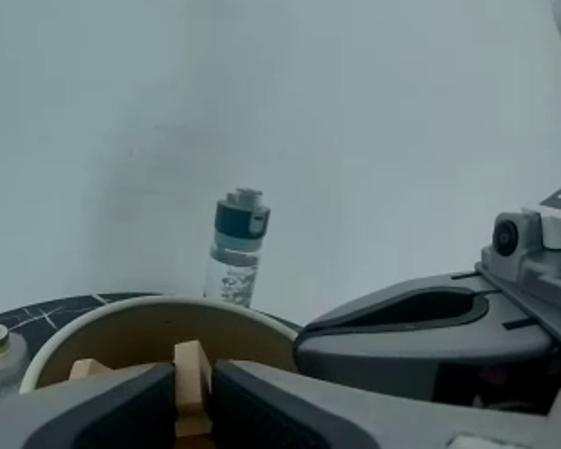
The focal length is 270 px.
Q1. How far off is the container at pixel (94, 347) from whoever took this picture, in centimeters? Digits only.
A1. 15.2

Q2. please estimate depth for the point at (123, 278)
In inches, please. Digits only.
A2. 22.4

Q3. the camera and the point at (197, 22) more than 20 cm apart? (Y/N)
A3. Y

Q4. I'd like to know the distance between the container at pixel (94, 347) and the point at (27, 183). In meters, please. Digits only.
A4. 0.543

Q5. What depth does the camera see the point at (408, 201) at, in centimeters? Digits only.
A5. 79.5

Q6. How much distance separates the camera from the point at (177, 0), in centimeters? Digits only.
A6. 46.0

